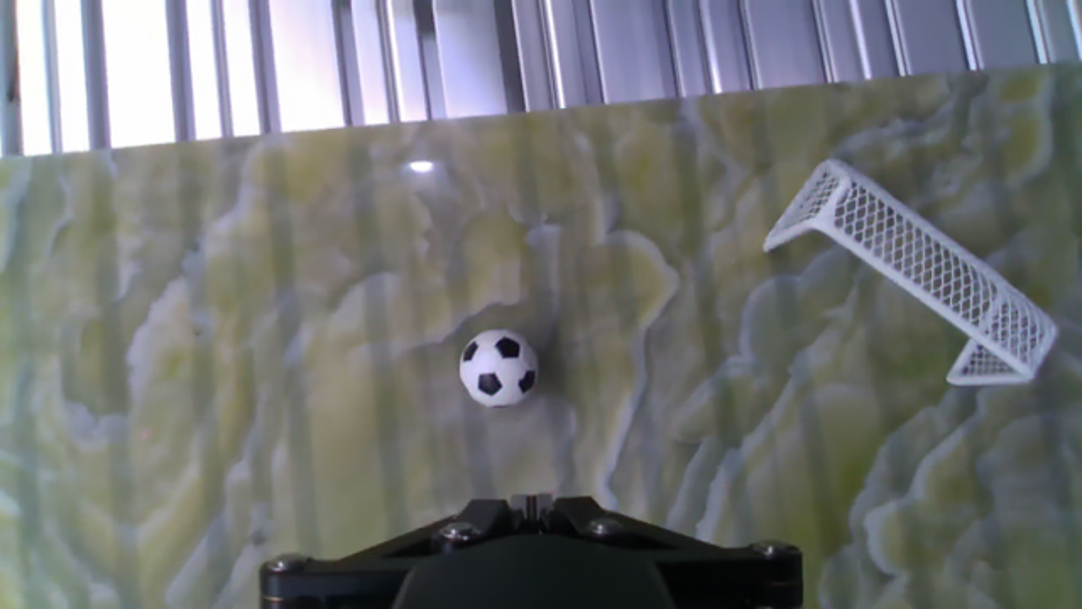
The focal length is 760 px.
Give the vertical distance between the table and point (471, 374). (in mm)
30
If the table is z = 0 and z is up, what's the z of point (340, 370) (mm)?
0
